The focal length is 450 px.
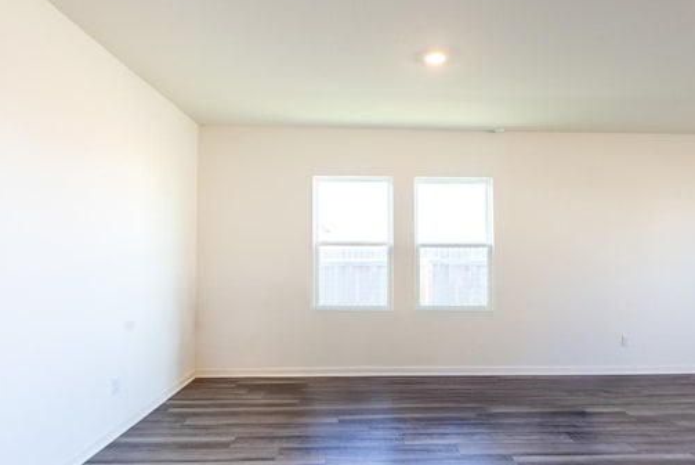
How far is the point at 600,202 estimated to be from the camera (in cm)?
466

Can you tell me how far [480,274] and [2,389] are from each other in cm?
398

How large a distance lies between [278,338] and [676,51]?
4.04m

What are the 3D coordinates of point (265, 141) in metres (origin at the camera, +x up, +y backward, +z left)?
(0.93, -4.74, 0.83)

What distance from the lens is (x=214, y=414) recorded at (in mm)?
3536

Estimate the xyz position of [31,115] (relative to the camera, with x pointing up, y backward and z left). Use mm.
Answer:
(578, -2358, 1572)

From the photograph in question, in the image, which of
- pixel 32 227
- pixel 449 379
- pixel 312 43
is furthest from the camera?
pixel 449 379

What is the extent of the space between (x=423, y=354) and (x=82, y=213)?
3.32 m

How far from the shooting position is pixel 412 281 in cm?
467

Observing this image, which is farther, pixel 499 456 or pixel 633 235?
pixel 633 235

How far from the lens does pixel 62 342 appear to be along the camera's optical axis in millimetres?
2566

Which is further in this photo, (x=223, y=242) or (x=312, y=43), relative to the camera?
(x=223, y=242)

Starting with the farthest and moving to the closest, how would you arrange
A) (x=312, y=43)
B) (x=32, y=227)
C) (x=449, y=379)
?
(x=449, y=379) > (x=312, y=43) > (x=32, y=227)

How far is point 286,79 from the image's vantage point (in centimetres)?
342

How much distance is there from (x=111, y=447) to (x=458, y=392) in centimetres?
276

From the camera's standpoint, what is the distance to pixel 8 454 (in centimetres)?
215

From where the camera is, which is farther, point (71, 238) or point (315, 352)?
point (315, 352)

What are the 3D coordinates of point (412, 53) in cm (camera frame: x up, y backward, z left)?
(115, -292, -42)

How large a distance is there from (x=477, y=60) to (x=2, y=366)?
3.14 m

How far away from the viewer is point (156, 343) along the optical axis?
3772 millimetres

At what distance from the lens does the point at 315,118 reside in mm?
4374

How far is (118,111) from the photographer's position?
3.21 metres

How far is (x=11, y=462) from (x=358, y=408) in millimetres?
2235
